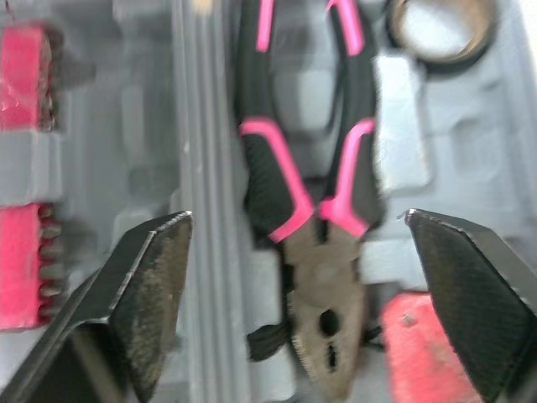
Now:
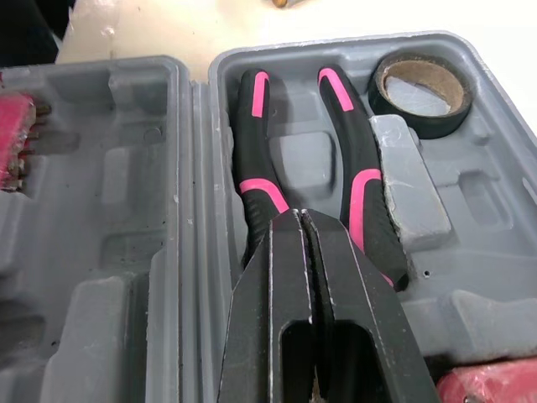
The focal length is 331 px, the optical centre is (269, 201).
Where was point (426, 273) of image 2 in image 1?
[398, 217]
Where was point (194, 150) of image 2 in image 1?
[200, 94]
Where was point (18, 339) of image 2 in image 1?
[81, 249]
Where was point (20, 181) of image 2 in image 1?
[53, 119]
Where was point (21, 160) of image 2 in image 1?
[49, 99]
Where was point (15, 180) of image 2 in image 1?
[48, 119]
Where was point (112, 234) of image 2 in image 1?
[137, 169]
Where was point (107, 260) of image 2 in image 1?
[136, 192]
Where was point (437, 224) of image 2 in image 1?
[416, 178]
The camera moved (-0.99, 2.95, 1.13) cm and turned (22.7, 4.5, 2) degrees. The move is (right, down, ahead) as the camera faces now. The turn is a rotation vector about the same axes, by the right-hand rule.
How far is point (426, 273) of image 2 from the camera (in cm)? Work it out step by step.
Same point in image 1: (398, 217)
Lens distortion: small
Without the rotation = (398, 217) rotated by (-22.7, -4.5, -2) degrees = (383, 351)
Parallax in y = 351 - 273 = 78 px
Pixels from centre = 351 - 201 = 150 px
Depth = (focal length × move down - pixels from centre × move ahead) / parallax = (331 × 2.95 - 150 × 1.13) / 78 = (976.45 - 169.5) / 78 = 806.95 / 78 = 10.3 cm
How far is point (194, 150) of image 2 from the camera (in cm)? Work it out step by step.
Same point in image 1: (200, 94)
Lens distortion: small
Without the rotation = (200, 94) rotated by (-22.7, -4.5, -2) degrees = (174, 231)
Parallax in y = 231 - 150 = 81 px
Pixels from centre = 231 - 201 = 30 px
Depth = (focal length × move down - pixels from centre × move ahead) / parallax = (331 × 2.95 - 30 × 1.13) / 81 = (976.45 - 33.9) / 81 = 942.55 / 81 = 11.6 cm
